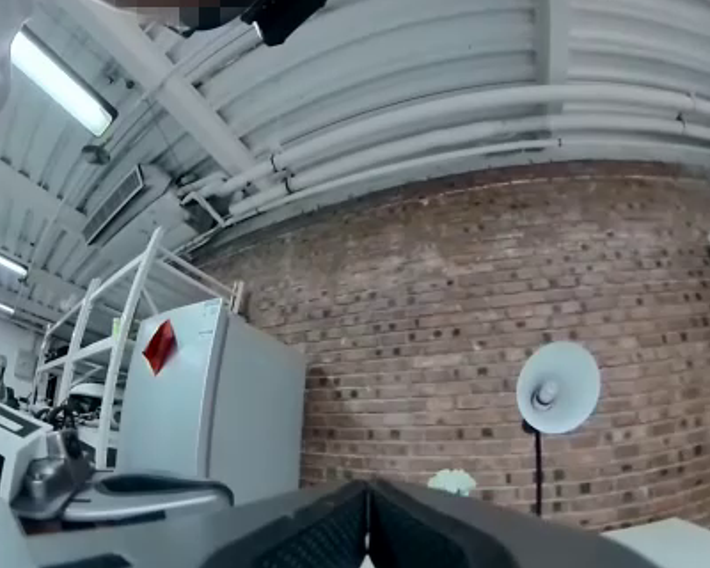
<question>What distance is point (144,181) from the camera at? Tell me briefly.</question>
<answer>It's about 1.620 m away.</answer>
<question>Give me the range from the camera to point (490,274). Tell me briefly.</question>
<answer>The camera is 1.109 m from point (490,274).</answer>
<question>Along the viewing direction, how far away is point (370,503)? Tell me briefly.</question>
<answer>Close to 0.086 m.</answer>
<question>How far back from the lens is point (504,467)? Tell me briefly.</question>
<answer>0.717 m from the camera.</answer>
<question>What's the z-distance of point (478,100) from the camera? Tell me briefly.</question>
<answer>1.109 m from the camera.</answer>
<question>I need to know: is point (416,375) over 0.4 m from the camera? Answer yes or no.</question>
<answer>yes</answer>
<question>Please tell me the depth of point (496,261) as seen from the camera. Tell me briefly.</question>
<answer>1.129 m from the camera.</answer>
